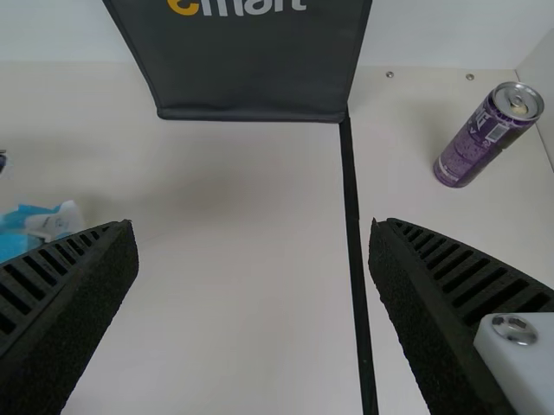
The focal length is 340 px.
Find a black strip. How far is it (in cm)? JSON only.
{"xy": [347, 149], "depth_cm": 52.2}
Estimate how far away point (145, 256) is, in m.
0.444
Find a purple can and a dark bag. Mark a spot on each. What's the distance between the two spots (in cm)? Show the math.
Purple can: at (511, 110), depth ≈ 36.8 cm
Dark bag: at (218, 60), depth ≈ 44.4 cm
Offset in the image plane ≈ 34.4 cm
Depth offset = 44.4 − 36.8 = 7.6 cm
Total distance = √(offset in the image plane² + depth offset²) = √(34.4² + 7.6²) = 35.2 cm
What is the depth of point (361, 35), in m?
0.409
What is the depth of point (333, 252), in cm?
45.1
